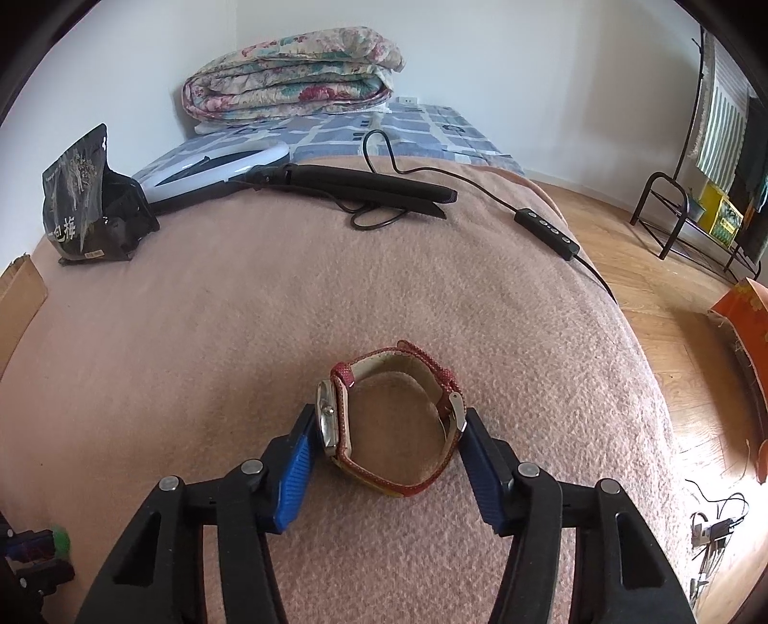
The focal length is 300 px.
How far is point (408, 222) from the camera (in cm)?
23.6
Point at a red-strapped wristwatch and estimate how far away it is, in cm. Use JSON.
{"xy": [406, 358], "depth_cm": 12.3}
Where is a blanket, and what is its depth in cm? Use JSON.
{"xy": [340, 83], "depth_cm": 66.7}
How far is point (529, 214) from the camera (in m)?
0.240
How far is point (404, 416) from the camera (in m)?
0.126
